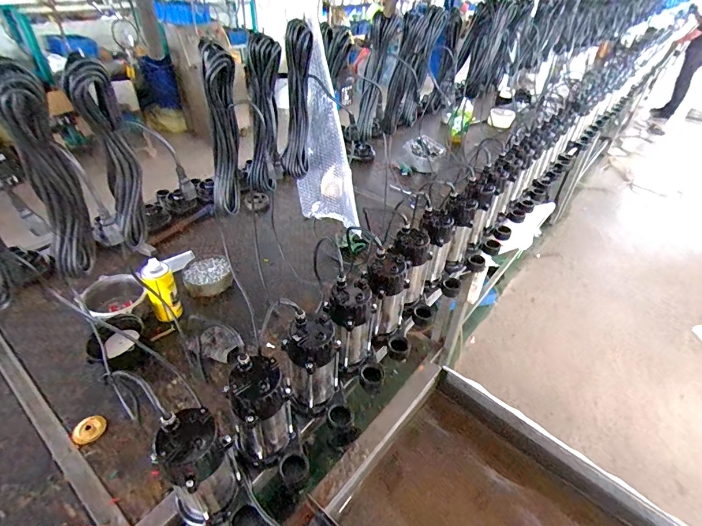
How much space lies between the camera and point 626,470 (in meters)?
1.491

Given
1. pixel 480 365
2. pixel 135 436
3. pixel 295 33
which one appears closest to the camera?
pixel 135 436

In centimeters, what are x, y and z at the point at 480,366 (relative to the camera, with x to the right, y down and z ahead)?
(64.8, 51.8, 188.6)

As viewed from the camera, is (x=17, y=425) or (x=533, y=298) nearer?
(x=17, y=425)

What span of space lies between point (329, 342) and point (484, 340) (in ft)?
5.000

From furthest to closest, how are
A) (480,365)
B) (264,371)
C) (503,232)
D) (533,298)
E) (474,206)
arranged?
(533,298) → (480,365) → (503,232) → (474,206) → (264,371)

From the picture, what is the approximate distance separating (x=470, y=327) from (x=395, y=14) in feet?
5.012

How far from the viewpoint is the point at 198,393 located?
82.1cm

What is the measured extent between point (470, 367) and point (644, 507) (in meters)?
1.146

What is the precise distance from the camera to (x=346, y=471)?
2.397ft

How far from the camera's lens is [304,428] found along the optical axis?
0.791m

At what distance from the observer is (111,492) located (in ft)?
2.213

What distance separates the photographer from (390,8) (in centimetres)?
100.3

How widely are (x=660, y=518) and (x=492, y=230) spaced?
2.873ft

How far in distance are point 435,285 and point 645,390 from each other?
150.2cm

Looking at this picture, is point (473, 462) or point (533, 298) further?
point (533, 298)

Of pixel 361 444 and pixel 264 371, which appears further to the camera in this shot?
pixel 361 444

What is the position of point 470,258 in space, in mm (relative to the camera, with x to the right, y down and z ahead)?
(385, -16, 1212)

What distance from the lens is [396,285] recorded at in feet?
2.765

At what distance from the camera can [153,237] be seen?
120.1 cm

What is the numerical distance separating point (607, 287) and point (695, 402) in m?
0.800

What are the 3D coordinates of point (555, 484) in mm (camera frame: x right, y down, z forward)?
(428, 464, 790)

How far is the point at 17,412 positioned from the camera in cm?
79.2
